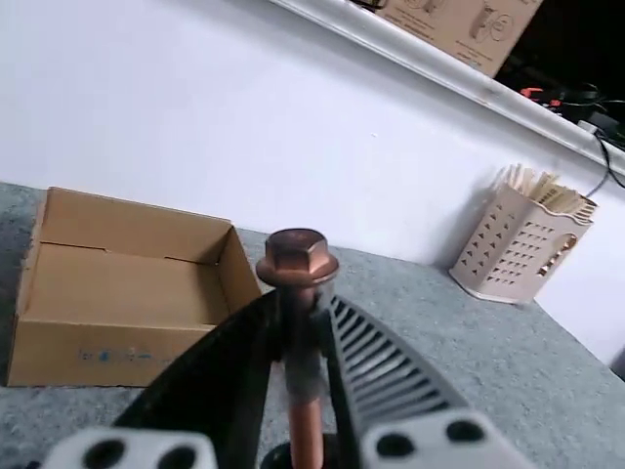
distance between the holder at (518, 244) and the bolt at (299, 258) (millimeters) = 592
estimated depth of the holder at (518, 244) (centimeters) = 62
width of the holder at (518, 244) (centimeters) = 14
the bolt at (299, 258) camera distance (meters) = 0.10
